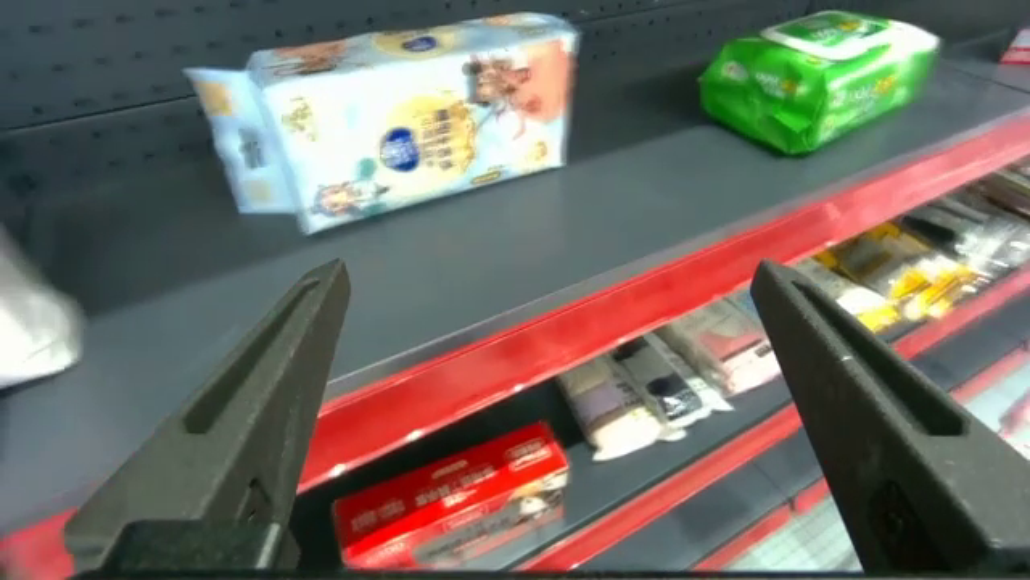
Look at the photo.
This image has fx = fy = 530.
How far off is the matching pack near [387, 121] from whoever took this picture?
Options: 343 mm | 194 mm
343 mm
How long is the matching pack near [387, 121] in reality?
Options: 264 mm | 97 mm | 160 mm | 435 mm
264 mm
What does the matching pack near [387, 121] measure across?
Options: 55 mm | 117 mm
117 mm
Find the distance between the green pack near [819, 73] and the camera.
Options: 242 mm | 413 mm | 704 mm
413 mm
